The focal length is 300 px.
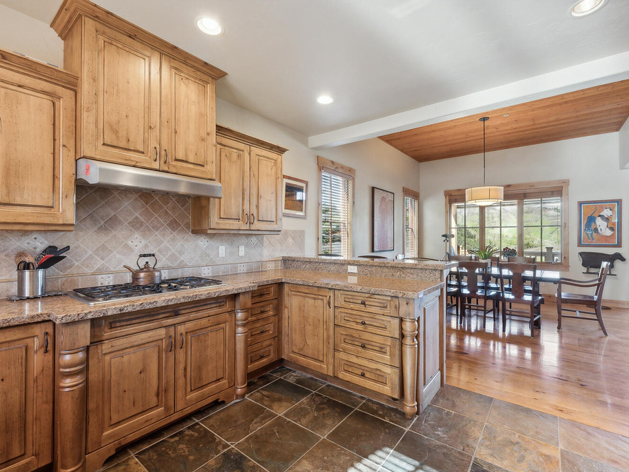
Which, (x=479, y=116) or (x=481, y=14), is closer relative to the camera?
(x=481, y=14)

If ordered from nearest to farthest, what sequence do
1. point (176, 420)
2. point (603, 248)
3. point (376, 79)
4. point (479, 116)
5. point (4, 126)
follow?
point (4, 126), point (176, 420), point (376, 79), point (479, 116), point (603, 248)

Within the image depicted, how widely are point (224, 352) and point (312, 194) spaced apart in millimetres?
2498

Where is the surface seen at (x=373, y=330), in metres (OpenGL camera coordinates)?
(0.46, -0.72, -2.27)

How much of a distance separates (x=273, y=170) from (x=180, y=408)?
88.4 inches

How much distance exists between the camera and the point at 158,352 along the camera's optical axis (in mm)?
1947

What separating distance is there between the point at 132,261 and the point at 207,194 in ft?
2.65

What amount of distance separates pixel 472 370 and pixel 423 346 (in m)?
1.09

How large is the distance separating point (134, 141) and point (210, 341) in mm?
1498

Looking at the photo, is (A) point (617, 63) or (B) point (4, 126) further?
(A) point (617, 63)

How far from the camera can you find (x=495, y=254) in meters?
6.40

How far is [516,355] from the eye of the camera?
3.20 metres

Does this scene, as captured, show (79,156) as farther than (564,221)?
No

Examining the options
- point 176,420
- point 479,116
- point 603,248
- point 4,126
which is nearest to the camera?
point 4,126

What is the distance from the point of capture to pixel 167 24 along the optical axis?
6.70ft

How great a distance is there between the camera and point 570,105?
13.6ft

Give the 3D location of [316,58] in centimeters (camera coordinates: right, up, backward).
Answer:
(2, 141, -237)

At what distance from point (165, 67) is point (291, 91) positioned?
1.10 metres

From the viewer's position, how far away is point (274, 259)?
3.64 metres

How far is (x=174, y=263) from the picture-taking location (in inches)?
107

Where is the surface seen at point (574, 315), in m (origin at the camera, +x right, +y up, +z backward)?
(4.17, -1.26, -4.65)

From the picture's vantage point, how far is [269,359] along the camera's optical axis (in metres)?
2.83

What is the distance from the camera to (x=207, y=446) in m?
1.87
